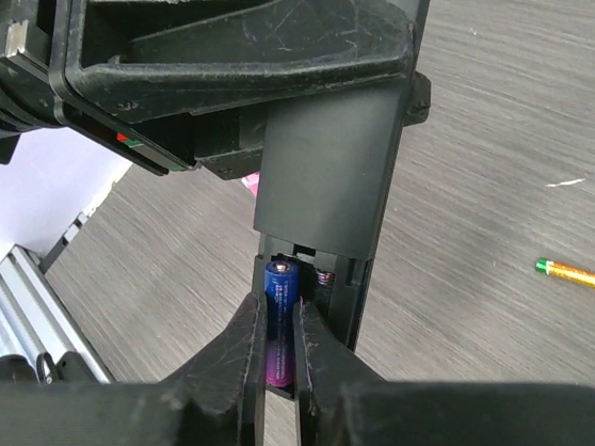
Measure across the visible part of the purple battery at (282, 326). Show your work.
Actual span ~ 3.7 cm
Opposite edges: (282, 261), (282, 386)
Span in the image = 386 - 261 = 125 px
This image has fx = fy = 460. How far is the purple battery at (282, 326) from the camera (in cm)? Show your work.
Depth = focal length * actual span / span in the image = 460 * 3.7 / 125 = 13.6 cm
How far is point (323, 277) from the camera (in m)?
0.13
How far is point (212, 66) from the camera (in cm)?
10.8
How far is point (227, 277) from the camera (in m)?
0.44
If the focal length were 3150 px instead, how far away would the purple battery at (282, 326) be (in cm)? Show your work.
Depth = focal length * actual span / span in the image = 3150 * 3.7 / 125 = 93.2 cm
